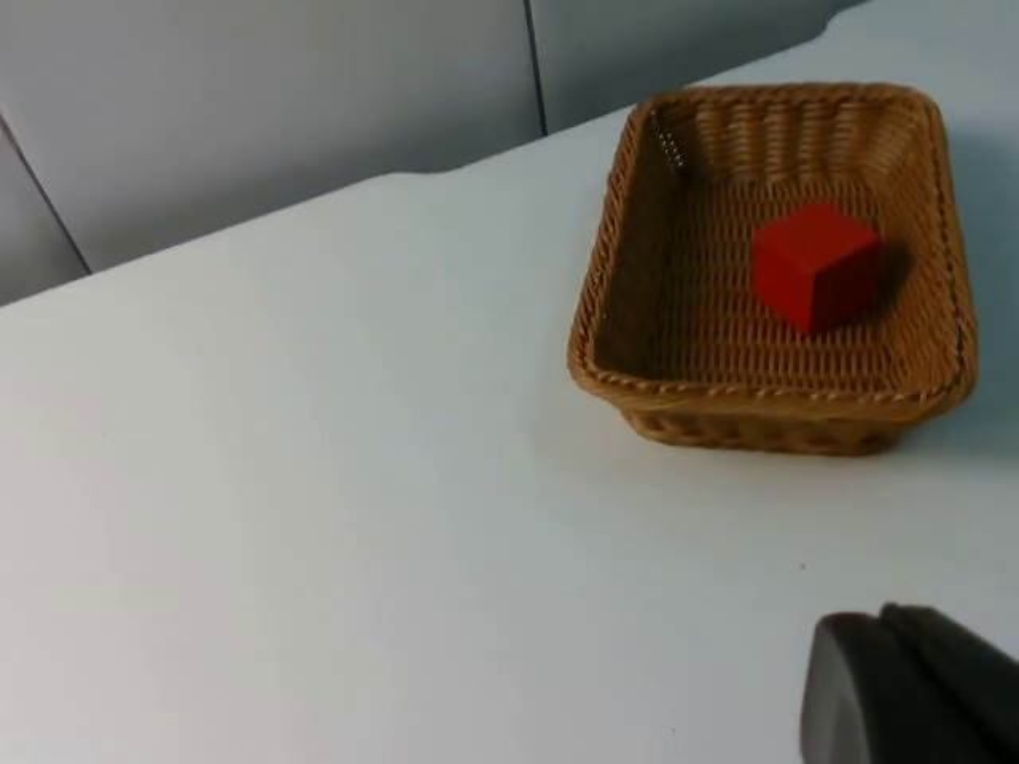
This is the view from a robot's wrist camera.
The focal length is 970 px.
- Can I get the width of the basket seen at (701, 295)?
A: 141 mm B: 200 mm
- B
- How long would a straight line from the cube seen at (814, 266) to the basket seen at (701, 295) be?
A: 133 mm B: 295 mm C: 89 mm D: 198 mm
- C
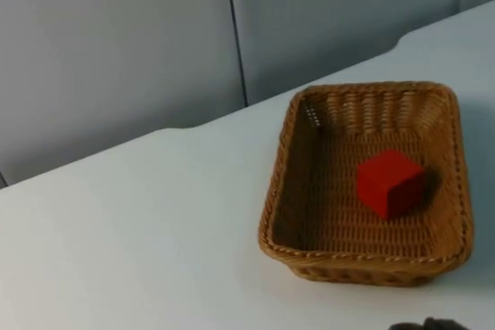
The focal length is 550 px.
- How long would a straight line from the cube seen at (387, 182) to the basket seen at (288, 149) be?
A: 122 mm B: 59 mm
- A
